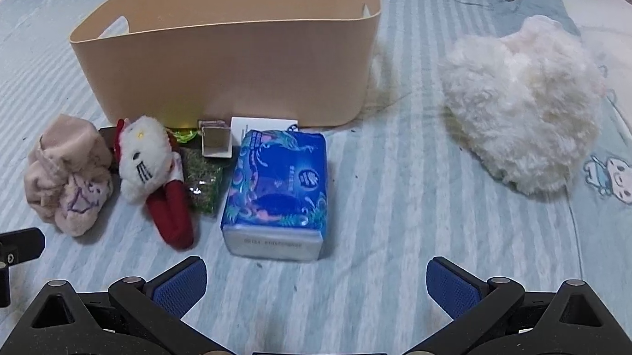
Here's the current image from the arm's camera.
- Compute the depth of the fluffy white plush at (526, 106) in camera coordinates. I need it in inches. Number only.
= 9.8
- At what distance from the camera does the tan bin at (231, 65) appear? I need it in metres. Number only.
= 0.260
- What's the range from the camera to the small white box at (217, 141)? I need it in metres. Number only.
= 0.265
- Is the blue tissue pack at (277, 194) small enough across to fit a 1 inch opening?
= no
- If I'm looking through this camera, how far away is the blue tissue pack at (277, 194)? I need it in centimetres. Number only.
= 23.8
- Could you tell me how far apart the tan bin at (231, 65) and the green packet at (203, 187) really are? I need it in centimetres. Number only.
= 10.0
